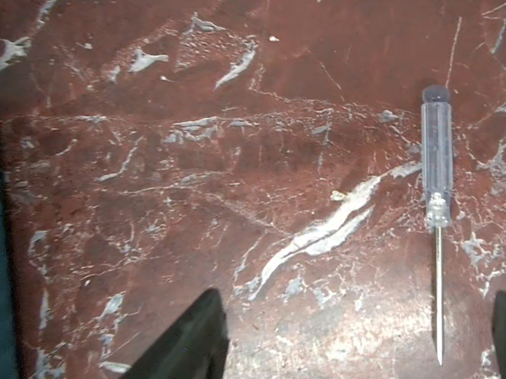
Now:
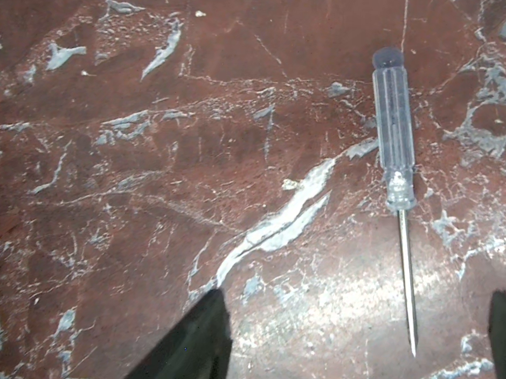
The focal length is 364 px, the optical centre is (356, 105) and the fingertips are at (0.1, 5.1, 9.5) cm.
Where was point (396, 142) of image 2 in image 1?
[438, 166]
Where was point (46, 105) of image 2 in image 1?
[124, 102]
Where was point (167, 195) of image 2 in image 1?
[225, 195]
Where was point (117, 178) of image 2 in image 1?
[181, 174]
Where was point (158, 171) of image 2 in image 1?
[219, 172]
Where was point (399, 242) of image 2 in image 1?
[432, 257]
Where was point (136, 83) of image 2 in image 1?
[209, 92]
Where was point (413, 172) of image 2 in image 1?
[450, 194]
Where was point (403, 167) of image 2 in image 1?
[443, 189]
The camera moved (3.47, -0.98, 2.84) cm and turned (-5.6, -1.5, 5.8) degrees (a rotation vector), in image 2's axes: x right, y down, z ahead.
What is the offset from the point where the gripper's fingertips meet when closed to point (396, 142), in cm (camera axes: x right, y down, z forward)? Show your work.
In image 1: (438, 166)
Lens distortion: small
Without the rotation = (438, 166) rotated by (5.6, 1.5, -5.8) degrees = (451, 121)
Disparity in x = 451 - 396 = 55 px
Pixels from centre = 451 - 356 = 95 px
Depth = (focal length · move right - pixels from centre · move ahead) / disparity = (364 · 3.47 - 95 · 2.84) / 55 = (1263.08 - 269.8) / 55 = 993.28 / 55 = 18.1 cm
Right of the camera = (x - centre x) · depth / focal length = (396 - 356) · 18.1 / 364 = 2.0 cm
Down from the camera = (y - centre y) · depth / focal length = (142 - 105) · 18.1 / 364 = 1.8 cm
From the fingertips = (right, down, depth) - fingertips = (2.0, 1.8, 18.1) - (0.1, 5.1, 9.5) = (1.9, -3.3, 8.6) cm
Is that point where the fingertips would close? no
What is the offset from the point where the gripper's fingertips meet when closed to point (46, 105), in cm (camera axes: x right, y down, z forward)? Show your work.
In image 1: (124, 102)
Lens distortion: small
Without the rotation = (124, 102) rotated by (5.6, 1.5, -5.8) degrees = (136, 89)
Disparity in x = 136 - 46 = 90 px
Pixels from centre = 136 - 356 = -220 px
Depth = (focal length · move right - pixels from centre · move ahead) / disparity = (364 · 3.47 - (-220) · 2.84) / 90 = (1263.08 - (-624.8)) / 90 = 1887.88 / 90 = 21.0 cm
Right of the camera = (x - centre x) · depth / focal length = (46 - 356) · 21.0 / 364 = -17.9 cm
Down from the camera = (y - centre y) · depth / focal length = (105 - 105) · 21.0 / 364 = 0.0 cm
From the fingertips = (right, down, depth) - fingertips = (-17.9, 0.0, 21.0) - (0.1, 5.1, 9.5) = (-18.0, -5.1, 11.5) cm
Is that point where the fingertips would close? no
